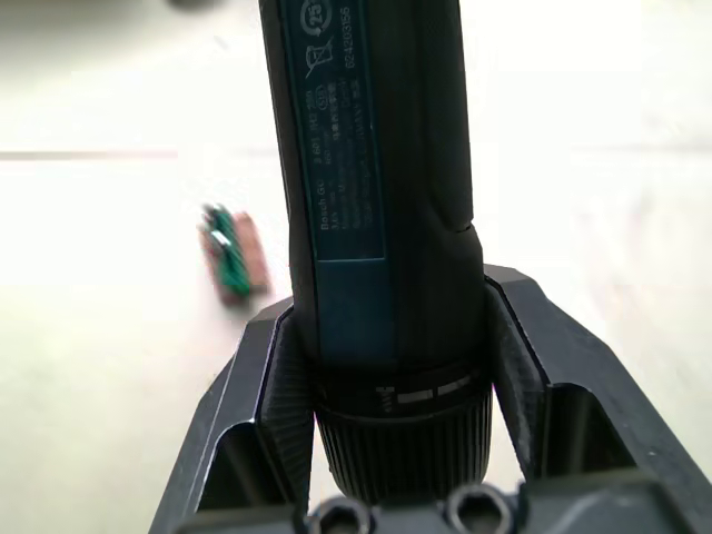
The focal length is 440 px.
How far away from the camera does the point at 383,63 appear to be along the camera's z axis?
0.062m

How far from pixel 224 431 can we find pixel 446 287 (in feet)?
0.130

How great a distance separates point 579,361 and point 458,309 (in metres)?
0.019

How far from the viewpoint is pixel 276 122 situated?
0.076 m

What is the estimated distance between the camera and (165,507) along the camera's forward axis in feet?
0.180

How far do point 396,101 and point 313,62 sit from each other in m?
0.014

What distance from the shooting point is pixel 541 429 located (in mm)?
61

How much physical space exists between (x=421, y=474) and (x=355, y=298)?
1.40 inches

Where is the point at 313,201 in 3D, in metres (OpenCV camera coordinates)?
(-0.007, -0.010, 0.068)

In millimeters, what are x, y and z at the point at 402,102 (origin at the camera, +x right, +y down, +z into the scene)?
(7, -23, 63)

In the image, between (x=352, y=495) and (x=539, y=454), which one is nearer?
(x=539, y=454)

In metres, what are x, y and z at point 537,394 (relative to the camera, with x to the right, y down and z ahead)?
(0.025, 0.018, 0.060)

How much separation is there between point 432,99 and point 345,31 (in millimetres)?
16

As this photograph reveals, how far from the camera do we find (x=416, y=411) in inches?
2.91

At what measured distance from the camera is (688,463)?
0.052m

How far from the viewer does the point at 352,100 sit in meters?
0.063

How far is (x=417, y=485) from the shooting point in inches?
3.13

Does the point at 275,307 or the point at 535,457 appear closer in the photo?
the point at 535,457

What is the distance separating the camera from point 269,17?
0.065 m

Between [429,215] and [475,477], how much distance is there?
0.054 meters
